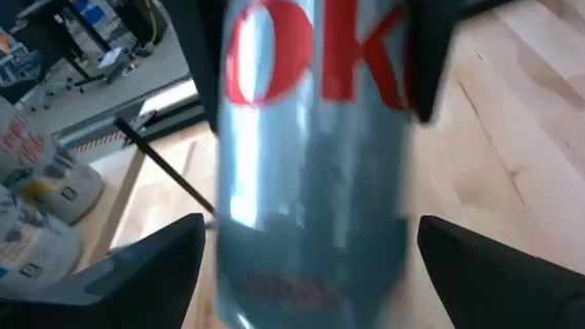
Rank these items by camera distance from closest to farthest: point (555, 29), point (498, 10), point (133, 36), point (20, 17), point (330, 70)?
point (330, 70)
point (555, 29)
point (498, 10)
point (20, 17)
point (133, 36)

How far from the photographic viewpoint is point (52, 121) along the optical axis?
11.900ft

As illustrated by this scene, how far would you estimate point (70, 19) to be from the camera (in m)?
3.55

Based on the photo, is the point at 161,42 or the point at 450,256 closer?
the point at 450,256

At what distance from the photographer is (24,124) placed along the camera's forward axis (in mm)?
233

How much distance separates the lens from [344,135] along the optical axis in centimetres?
8.3

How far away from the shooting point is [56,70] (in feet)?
14.13

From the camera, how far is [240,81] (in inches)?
3.50

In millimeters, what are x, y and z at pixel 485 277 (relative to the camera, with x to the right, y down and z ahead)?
(44, 26, 77)

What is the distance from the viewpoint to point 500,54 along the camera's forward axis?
1.305 feet

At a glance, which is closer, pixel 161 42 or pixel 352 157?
pixel 352 157

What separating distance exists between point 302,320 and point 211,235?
0.33 m

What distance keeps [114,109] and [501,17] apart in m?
3.30

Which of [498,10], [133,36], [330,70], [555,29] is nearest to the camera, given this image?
[330,70]

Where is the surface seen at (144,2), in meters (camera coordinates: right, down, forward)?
(-1.668, -1.823, 3.733)

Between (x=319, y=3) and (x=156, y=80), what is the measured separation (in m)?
3.41

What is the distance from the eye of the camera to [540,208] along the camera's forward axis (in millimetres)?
268

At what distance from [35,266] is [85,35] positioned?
467.5 centimetres

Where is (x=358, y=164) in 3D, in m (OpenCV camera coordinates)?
(0.016, 0.000, 0.084)

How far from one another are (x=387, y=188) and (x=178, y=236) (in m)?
0.06

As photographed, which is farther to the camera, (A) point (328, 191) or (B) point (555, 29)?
(B) point (555, 29)

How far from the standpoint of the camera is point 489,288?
76mm

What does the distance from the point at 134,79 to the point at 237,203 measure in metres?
3.82
